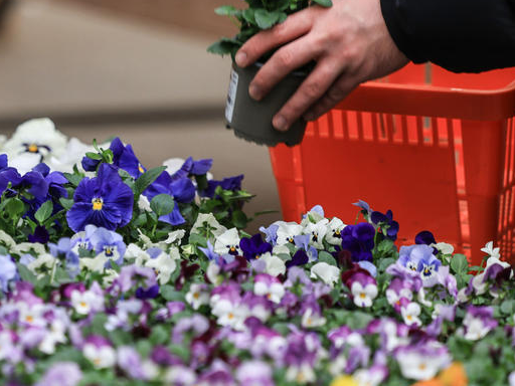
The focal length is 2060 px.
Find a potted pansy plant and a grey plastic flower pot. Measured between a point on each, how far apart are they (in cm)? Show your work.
Potted pansy plant: at (269, 7), depth ≈ 194.3 cm
Grey plastic flower pot: at (263, 109), depth ≈ 193.6 cm
Offset in the image plane ≈ 9.5 cm
Depth offset = 194.3 − 193.6 = 0.7 cm
Distance = √(offset in the image plane² + depth offset²) = √(9.5² + 0.7²) = 9.5 cm
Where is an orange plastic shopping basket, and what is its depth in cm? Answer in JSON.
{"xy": [423, 141], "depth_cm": 198.3}
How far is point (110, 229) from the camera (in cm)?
192.7
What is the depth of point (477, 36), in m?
1.85
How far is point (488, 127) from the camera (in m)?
1.95
